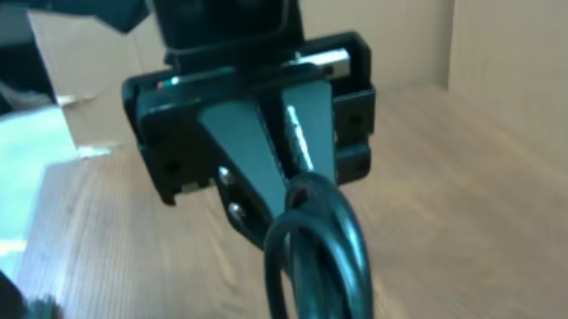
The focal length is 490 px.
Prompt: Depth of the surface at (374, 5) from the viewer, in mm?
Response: It's 1012 millimetres away.

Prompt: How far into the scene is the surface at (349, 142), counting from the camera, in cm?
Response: About 22.6 centimetres from the camera.

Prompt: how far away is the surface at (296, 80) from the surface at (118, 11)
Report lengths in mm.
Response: approx 108 millimetres

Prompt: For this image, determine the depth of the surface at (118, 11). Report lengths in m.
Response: The depth is 0.249 metres.

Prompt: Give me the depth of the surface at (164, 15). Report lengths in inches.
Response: Somewhere near 6.2 inches.

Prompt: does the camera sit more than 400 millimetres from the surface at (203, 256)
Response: yep

